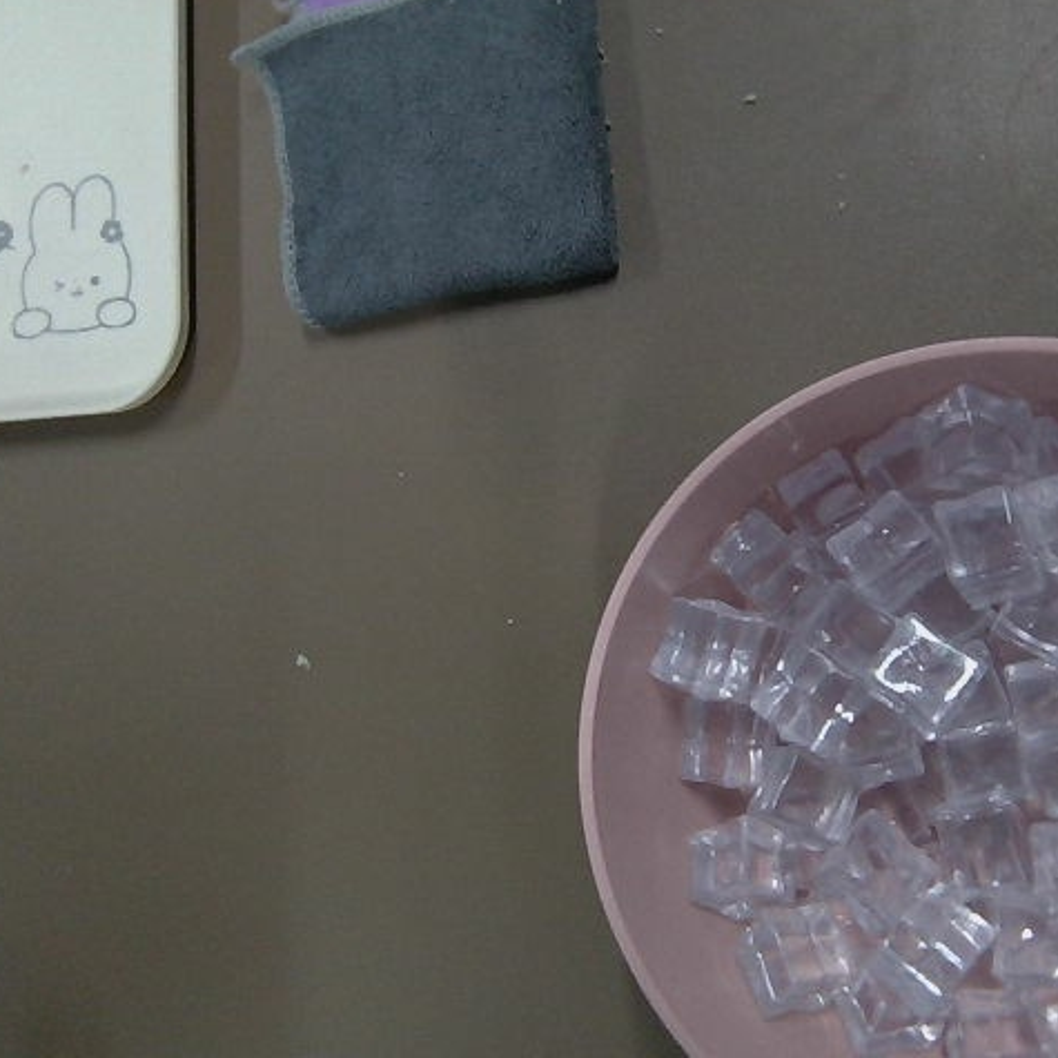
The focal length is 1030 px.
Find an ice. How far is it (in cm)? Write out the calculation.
Location: (742, 869)
Edges: (743, 816), (743, 918)
Size in the image = 918 - 816 = 102 px
Real size ≈ 2.7 cm
Depth = focal length * real size / size in the image = 1030 * 2.7 / 102 = 27.3 cm
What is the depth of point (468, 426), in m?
0.37
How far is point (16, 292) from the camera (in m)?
0.42
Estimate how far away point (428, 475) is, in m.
0.38
